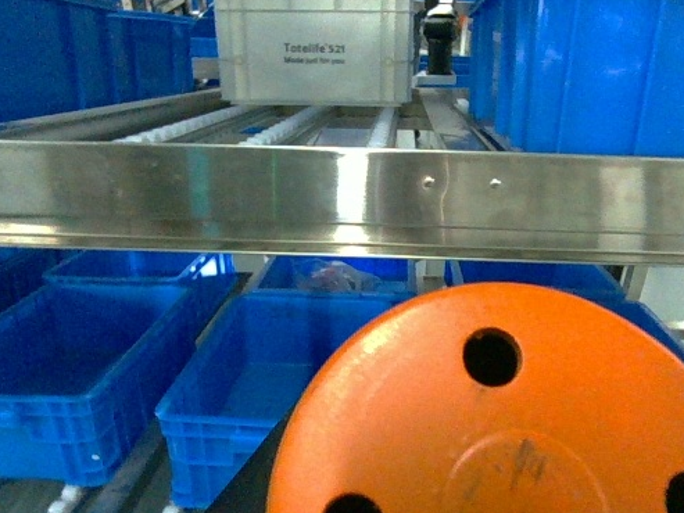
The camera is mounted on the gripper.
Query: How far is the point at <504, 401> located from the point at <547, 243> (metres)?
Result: roughly 0.46 metres
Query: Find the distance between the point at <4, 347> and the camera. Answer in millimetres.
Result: roughly 1082 millimetres
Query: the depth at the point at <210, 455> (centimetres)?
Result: roughly 78 centimetres
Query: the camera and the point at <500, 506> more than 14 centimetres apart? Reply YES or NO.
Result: NO
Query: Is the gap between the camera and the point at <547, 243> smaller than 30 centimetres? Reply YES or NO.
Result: NO
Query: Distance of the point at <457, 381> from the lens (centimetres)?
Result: roughly 7 centimetres
